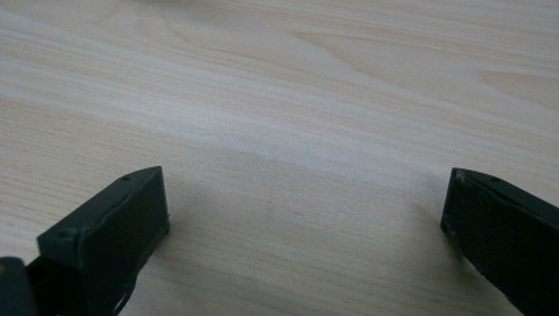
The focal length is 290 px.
What is the Euclidean distance between the point at (154, 105) and the point at (492, 210)?
A: 8.1cm
B: 12.2cm
C: 5.5cm
B
Between the point at (526, 199) and the point at (377, 42), how much farther out is the latter?
A: 3.8cm
B: 7.5cm
C: 2.0cm
D: 1.0cm
B
The point at (422, 252) closer than the point at (321, 108)?
A: No
B: Yes
B
The point at (492, 210) or the point at (285, 183), which one's closer?
A: the point at (285, 183)
B: the point at (492, 210)
B
How far does the point at (154, 105) lie from the point of view of this shot?
A: 8.6cm
B: 17.1cm
C: 6.1cm
D: 12.1cm
D
Using depth, how far is the point at (526, 199) from the point at (285, 183)?
A: 6.7cm
B: 4.0cm
C: 11.3cm
D: 2.4cm
A
